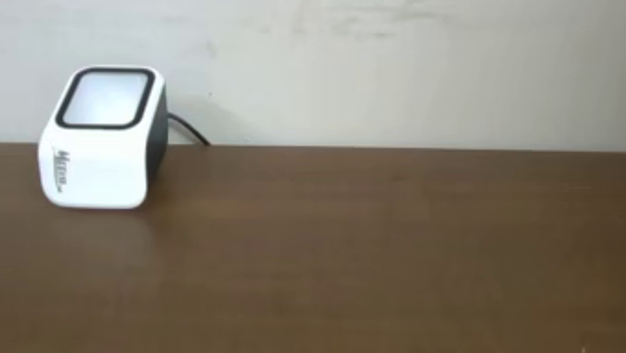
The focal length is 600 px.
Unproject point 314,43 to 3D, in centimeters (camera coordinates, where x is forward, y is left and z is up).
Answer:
(59.5, -0.1, 12.9)

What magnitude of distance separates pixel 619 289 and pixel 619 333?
5.3 centimetres

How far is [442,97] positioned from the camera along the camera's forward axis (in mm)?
621

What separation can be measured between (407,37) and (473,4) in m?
0.068

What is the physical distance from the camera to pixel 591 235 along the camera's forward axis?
0.485m

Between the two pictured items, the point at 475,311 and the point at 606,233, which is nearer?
the point at 475,311

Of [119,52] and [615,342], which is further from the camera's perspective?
[119,52]

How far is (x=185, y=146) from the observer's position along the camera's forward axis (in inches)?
24.72

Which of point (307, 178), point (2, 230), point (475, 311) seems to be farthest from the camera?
point (307, 178)

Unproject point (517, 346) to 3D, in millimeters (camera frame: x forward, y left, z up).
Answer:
(361, -124, -103)

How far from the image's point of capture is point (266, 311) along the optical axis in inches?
15.17

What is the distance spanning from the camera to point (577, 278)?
0.430m

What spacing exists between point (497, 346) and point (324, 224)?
177 mm

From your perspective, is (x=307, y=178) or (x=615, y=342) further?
(x=307, y=178)

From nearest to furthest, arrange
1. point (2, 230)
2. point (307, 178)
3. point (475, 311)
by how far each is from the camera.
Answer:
point (475, 311)
point (2, 230)
point (307, 178)

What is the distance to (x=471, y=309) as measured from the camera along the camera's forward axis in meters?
0.394

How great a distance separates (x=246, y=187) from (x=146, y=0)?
204 millimetres

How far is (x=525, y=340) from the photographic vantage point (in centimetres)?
36.7

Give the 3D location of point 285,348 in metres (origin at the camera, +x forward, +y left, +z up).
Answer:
(0.354, 0.017, -0.103)

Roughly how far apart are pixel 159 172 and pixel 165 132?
40 mm

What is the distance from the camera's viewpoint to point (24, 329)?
36.0 centimetres

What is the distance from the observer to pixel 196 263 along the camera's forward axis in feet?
1.418

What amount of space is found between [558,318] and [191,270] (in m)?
0.250
